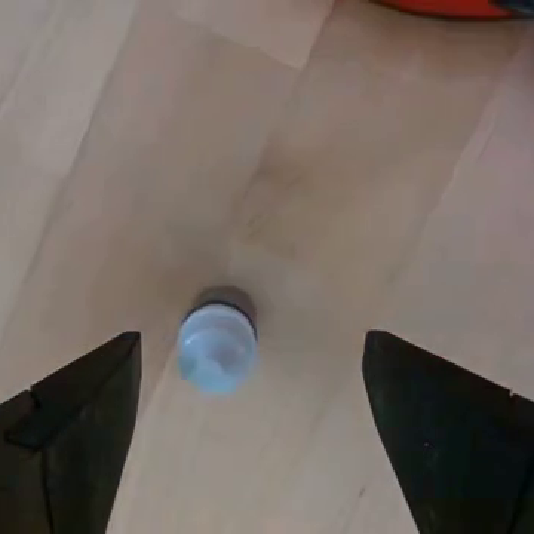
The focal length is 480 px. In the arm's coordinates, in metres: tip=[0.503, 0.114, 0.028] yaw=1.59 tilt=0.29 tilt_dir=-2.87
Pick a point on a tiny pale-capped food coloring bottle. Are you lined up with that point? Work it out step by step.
Tiny pale-capped food coloring bottle: at (217, 346)
Where the gripper would land: (257, 345)
Offset right in the picture ≈ -0.010 m
Offset up in the picture ≈ 0.001 m
Picture right, in the arm's axes = (cos(yaw), sin(yaw)) = (cos(1.59), sin(1.59)) = (-0.019, 1.000)
Picture up, in the arm's axes = (-sin(yaw), cos(yaw)) = (-1.000, -0.019)
Move = offset right × picture right + offset up × picture up = -0.010 × (-0.019, 1.000) + 0.001 × (-1.000, -0.019) = (-0.001, -0.010) m
New position = tip + move = (0.503, 0.114) + (-0.001, -0.010) = (0.502, 0.104) m
Distance to move = √((-0.001)² + (-0.010)²) = 0.010 m
Lined up (within 0.02 m)? 0.010 < 0.02, so yes
